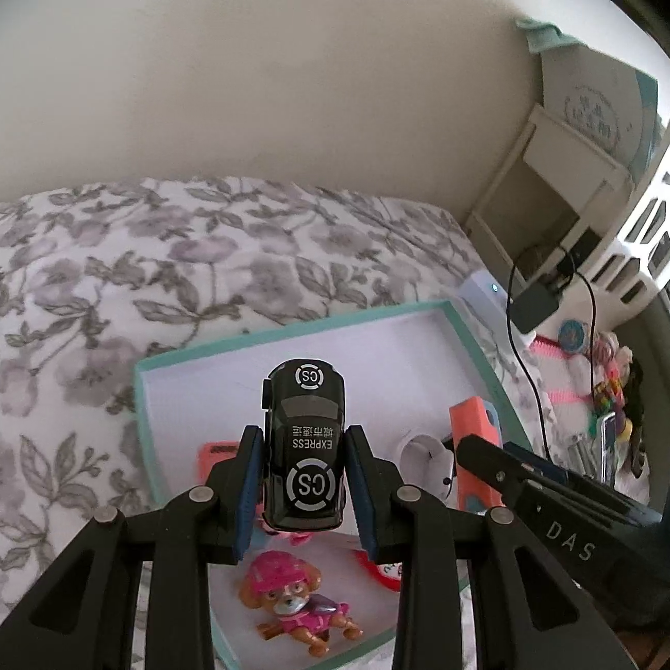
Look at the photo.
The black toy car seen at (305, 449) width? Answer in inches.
1.1in

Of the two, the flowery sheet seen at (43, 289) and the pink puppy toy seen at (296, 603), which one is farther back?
The flowery sheet

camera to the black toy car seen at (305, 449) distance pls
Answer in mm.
108mm

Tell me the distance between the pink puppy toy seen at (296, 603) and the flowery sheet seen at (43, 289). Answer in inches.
13.1in

